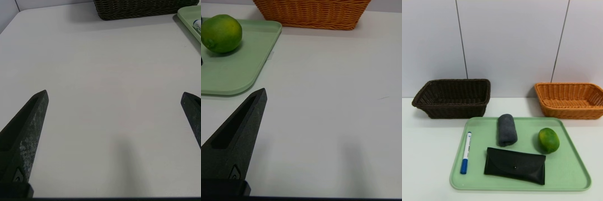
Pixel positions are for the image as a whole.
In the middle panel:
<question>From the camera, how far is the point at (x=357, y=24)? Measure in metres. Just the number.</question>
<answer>0.464</answer>
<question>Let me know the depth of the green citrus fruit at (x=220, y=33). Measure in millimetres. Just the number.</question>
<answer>316</answer>
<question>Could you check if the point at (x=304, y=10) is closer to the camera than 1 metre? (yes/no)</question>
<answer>Yes.</answer>
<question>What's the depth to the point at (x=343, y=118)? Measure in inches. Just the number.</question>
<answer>9.2</answer>
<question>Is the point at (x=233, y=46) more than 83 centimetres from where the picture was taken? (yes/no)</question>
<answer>No.</answer>
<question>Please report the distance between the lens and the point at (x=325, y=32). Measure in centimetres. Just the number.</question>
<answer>42.9</answer>
